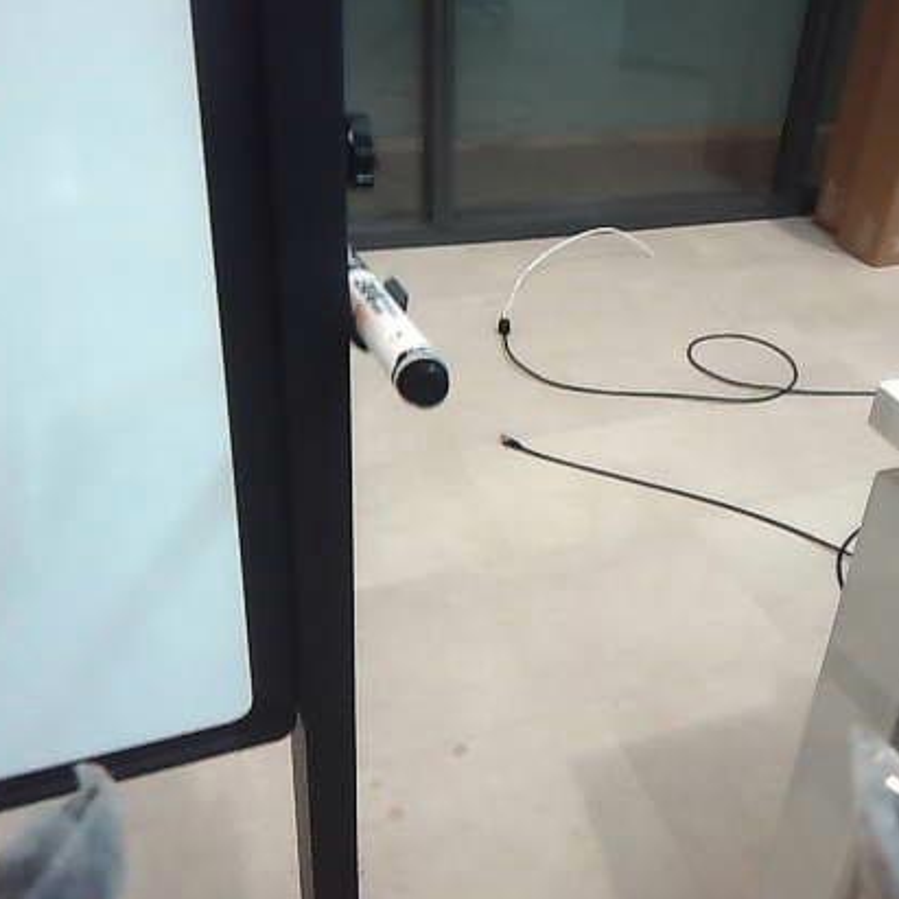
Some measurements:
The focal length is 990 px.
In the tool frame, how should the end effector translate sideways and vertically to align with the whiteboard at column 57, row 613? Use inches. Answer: left: 6.6 inches; down: 5.8 inches
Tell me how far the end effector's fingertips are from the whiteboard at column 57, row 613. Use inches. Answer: ~11.3 inches
